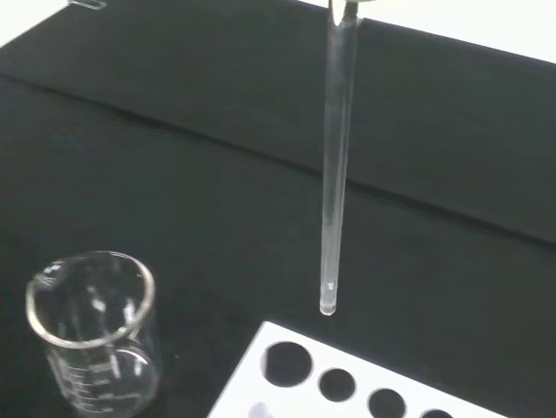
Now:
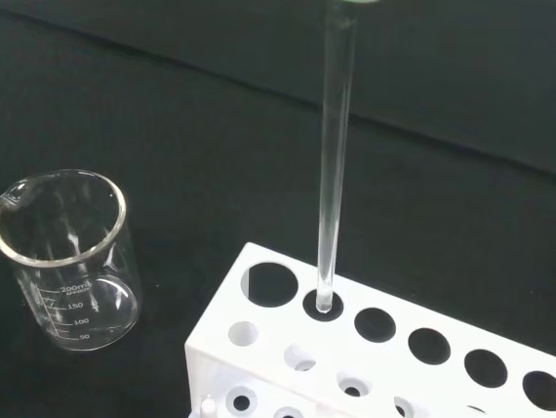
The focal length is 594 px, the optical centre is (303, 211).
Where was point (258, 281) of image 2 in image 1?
[274, 359]
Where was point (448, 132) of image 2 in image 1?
[455, 201]
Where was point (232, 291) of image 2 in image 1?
[250, 371]
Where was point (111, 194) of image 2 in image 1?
[140, 275]
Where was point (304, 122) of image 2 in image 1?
[317, 192]
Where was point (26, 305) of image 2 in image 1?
[53, 378]
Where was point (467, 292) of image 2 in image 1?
[476, 363]
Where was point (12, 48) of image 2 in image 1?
[41, 121]
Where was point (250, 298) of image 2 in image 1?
[267, 377]
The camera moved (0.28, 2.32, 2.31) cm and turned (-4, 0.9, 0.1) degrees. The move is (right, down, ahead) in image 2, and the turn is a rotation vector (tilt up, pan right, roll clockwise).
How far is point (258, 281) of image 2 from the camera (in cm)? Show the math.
In image 1: (274, 359)
Lens distortion: small
Without the rotation = (274, 359) rotated by (4, -0.9, -0.1) degrees = (265, 316)
Shift in y = 316 - 281 = 35 px
Pixels from centre = 316 - 211 = 105 px
Depth = (focal length * move down - pixels from centre * move ahead) / shift = (594 * 2.32 - 105 * 2.31) / 35 = (1378.08 - 242.55) / 35 = 1135.53 / 35 = 32.4 cm
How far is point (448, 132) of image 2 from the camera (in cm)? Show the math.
In image 1: (455, 201)
Lens distortion: small
Without the rotation = (455, 201) rotated by (4, -0.9, -0.1) degrees = (446, 159)
Shift in y = 159 - 132 = 27 px
Pixels from centre = 159 - 211 = -52 px
Depth = (focal length * move down - pixels from centre * move ahead) / shift = (594 * 2.32 - (-52) * 2.31) / 27 = (1378.08 - (-120.12)) / 27 = 1498.2 / 27 = 55.5 cm
